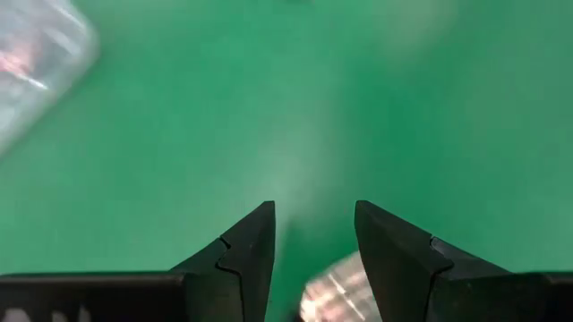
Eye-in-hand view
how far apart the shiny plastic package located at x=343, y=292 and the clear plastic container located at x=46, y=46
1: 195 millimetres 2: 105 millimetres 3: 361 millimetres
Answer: 1
